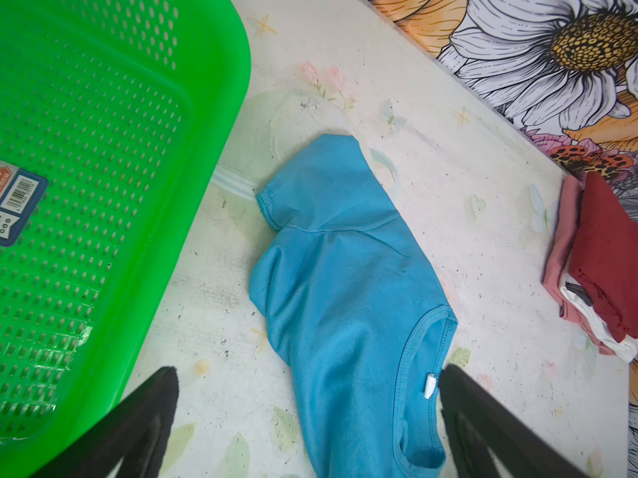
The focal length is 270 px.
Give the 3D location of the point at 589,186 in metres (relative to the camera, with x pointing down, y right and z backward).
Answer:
(-0.091, 0.499, -0.512)

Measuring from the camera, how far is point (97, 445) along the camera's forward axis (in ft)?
0.197

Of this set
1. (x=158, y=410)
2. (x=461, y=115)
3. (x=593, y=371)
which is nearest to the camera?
(x=158, y=410)

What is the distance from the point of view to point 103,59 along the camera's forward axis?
0.225 meters

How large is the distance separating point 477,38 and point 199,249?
48.6 centimetres

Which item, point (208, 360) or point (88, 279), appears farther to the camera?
point (208, 360)

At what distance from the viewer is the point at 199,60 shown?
0.697 ft

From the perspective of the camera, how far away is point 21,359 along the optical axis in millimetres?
193

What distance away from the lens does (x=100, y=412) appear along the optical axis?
14.0cm

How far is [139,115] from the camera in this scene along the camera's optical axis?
23.6 centimetres

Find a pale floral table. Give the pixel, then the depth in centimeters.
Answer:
(471, 256), 41.7 centimeters

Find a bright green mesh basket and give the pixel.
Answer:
(222, 104)

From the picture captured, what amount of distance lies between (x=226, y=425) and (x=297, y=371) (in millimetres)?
80

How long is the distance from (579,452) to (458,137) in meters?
0.549

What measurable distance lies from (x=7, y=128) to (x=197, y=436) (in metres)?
0.284

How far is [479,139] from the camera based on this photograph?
451mm

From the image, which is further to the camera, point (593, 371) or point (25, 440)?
point (593, 371)

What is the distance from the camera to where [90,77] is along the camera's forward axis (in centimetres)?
22.1

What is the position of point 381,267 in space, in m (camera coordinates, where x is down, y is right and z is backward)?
(0.030, 0.068, -0.304)

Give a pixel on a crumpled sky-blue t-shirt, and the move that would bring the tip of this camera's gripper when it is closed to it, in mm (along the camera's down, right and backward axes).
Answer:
(342, 290), offset (1, 28, -186)
